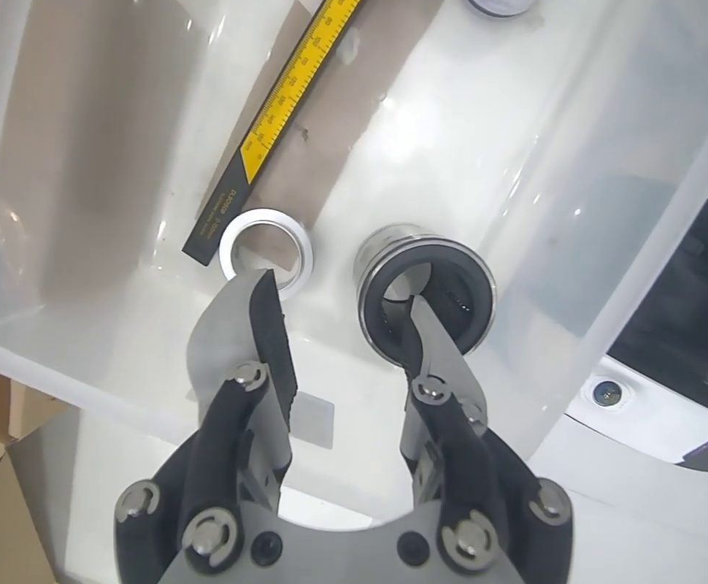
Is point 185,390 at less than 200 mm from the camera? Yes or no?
Yes.

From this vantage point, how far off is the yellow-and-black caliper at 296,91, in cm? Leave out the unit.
16

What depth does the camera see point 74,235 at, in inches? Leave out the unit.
5

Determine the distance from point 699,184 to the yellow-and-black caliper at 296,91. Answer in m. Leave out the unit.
0.16

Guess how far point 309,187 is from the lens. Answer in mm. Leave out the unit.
185

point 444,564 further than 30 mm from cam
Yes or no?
Yes.

